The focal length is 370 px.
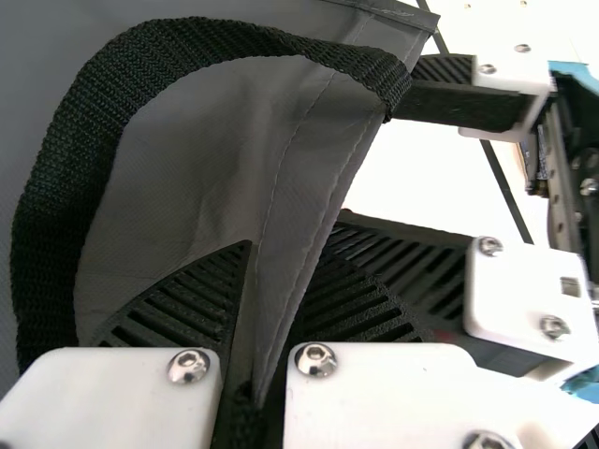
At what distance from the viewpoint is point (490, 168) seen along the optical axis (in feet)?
1.541

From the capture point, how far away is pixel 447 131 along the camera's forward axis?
45.2cm

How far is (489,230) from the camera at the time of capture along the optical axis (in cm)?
44.6

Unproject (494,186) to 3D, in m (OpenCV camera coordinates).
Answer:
(0.250, -0.041, 0.464)

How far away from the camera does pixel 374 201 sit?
0.387 m

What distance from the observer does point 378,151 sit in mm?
404

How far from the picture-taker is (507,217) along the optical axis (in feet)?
1.516

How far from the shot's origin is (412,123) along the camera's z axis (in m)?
0.433

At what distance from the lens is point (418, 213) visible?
40.7 cm

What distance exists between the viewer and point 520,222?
0.470m
